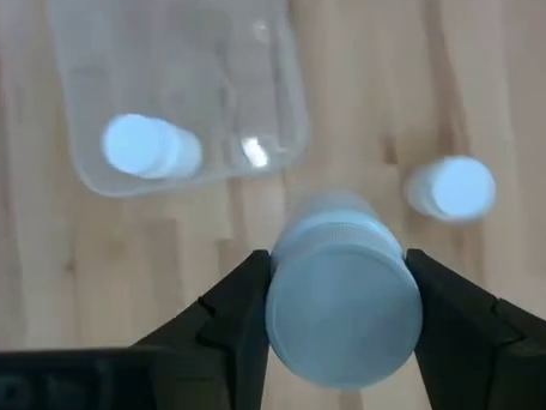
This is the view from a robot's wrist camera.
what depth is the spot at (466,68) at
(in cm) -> 28.2cm
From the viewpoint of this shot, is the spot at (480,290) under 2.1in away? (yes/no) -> no
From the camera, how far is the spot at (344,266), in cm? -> 8.5cm
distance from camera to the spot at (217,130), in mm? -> 309mm
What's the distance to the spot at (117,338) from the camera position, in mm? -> 321mm
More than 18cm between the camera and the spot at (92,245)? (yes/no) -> yes
